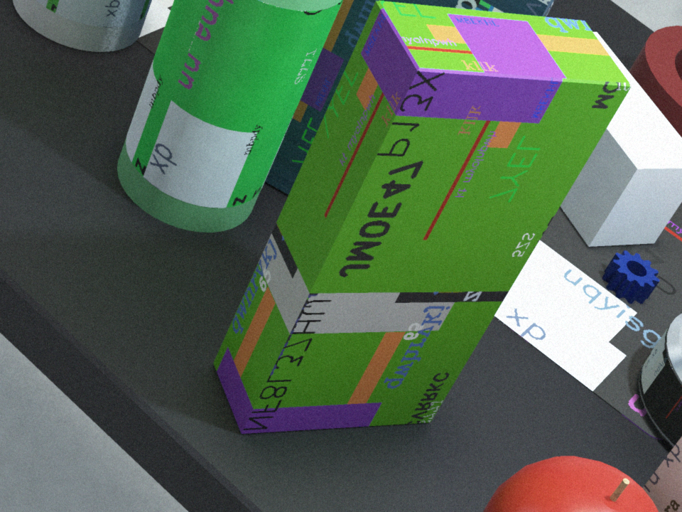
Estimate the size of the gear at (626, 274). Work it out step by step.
Real size ≈ 2.4 cm
Endpoints: (609, 263), (651, 291)
Size in pixels = √((651 − 609)² + (291 − 263)²) = 50 px
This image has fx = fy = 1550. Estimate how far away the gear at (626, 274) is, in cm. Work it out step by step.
Depth = focal length × real size / size in pixels = 1550 × 2.4 / 50 = 74.4 cm
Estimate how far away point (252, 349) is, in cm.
59.6
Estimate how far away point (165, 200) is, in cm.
67.3
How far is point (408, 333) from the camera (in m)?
0.595
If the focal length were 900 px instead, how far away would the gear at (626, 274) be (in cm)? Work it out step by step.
Depth = focal length × real size / size in pixels = 900 × 2.4 / 50 = 43.2 cm
